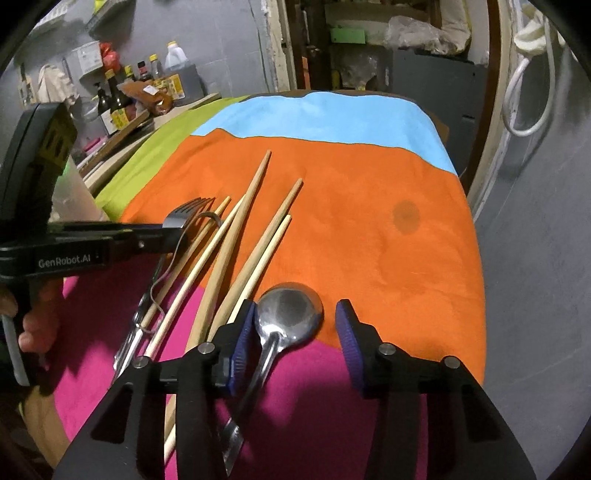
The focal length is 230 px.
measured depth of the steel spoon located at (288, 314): 11 cm.
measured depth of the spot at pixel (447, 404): 5 cm.
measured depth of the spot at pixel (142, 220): 19 cm.
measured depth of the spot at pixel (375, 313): 11 cm.
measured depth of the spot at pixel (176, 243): 14 cm.
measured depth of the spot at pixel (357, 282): 13 cm.
